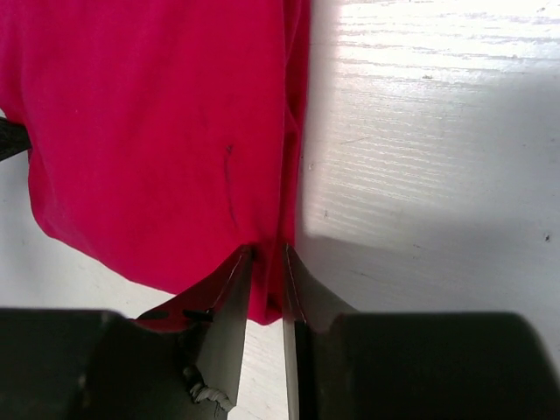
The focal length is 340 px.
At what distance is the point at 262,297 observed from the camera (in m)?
0.161

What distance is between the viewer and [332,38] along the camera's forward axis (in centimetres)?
13.2

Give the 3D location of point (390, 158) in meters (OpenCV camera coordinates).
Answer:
(0.043, -0.022, 0.134)

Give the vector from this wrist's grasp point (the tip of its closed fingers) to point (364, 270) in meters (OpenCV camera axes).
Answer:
(0.044, 0.009, 0.005)

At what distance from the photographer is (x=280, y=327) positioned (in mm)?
193

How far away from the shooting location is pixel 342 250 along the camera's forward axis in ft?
0.517

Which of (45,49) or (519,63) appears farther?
(45,49)

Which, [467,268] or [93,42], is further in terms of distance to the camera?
[93,42]

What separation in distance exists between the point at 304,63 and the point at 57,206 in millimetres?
181

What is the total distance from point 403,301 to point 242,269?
3.05 inches

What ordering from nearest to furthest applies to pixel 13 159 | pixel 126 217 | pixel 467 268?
pixel 467 268 < pixel 126 217 < pixel 13 159

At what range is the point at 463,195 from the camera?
0.125m

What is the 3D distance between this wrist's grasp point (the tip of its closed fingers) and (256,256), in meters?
0.012

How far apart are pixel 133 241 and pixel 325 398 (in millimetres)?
172

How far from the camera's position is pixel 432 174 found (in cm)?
12.8

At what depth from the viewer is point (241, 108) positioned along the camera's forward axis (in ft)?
0.463

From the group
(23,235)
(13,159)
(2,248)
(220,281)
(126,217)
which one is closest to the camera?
(220,281)

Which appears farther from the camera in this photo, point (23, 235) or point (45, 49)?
point (23, 235)

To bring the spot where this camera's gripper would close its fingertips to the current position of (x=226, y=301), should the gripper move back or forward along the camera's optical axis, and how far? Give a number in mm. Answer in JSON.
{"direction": "back", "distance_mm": 64}

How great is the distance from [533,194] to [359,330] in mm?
113

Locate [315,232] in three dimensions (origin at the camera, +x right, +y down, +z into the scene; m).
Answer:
(0.017, 0.008, 0.162)

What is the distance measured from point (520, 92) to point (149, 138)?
152 millimetres

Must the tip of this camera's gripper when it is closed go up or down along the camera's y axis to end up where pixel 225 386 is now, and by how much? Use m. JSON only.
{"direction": "down", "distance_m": 0.024}

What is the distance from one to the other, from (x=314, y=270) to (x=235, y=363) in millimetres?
82

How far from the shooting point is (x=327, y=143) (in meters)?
0.146

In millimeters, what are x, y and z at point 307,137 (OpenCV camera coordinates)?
(12, -34, 150)

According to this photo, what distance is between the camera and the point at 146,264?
188 millimetres
